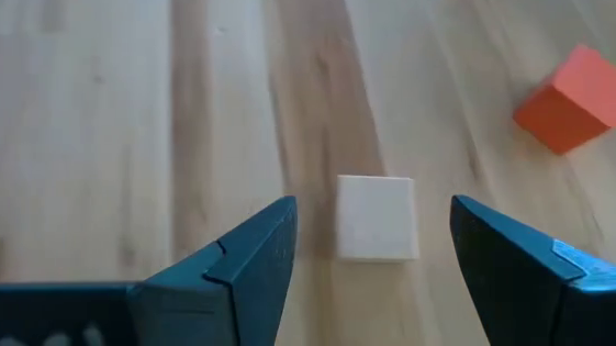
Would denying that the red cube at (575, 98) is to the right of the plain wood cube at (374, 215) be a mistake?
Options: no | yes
yes

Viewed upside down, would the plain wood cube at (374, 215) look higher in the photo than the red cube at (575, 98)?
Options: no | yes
yes

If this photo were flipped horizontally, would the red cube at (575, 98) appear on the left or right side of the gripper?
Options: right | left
left

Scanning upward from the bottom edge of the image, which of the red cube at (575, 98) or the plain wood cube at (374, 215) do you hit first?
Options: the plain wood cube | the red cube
the plain wood cube

